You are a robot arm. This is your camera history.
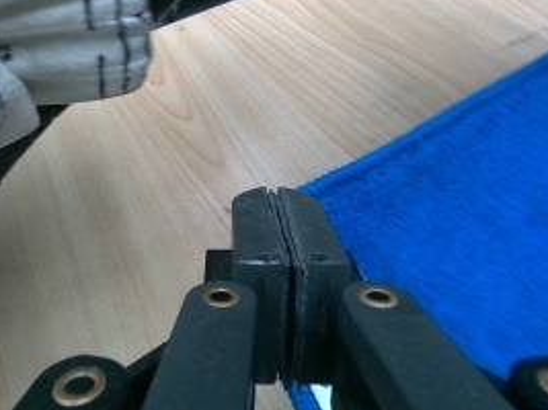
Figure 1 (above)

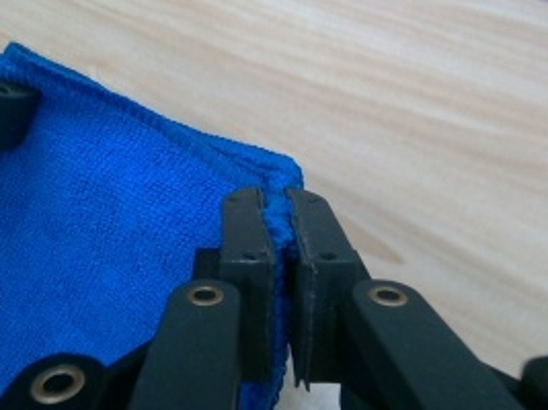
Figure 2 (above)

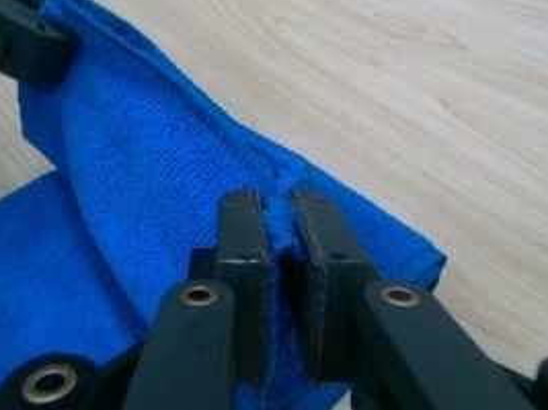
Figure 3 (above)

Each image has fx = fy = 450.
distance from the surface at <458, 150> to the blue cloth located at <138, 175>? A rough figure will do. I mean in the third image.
approximately 153 mm
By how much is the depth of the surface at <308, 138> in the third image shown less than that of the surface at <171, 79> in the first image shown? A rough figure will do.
47 mm
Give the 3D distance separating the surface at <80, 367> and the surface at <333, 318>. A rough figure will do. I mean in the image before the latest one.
approximately 42 mm
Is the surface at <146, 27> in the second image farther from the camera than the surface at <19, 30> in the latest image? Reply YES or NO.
YES
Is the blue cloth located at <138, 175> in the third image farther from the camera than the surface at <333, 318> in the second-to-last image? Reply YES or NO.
YES
